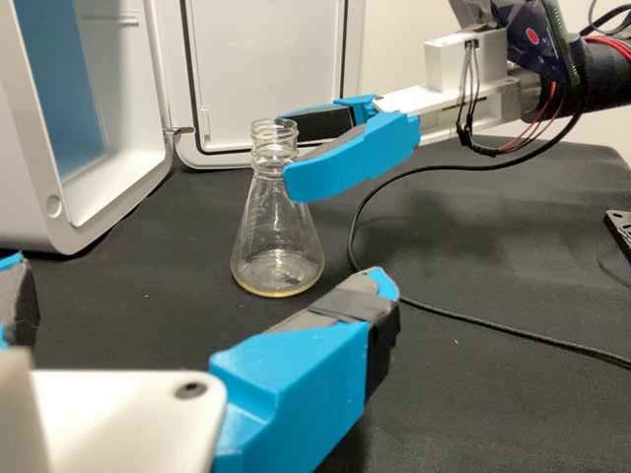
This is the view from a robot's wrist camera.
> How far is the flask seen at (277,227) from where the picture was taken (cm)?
~32.8 centimetres
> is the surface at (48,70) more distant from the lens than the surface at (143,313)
Yes
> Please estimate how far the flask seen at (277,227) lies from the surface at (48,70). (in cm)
~34.7 centimetres
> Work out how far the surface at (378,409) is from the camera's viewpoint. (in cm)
~26.1 centimetres
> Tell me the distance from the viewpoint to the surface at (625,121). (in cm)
~74.4 centimetres
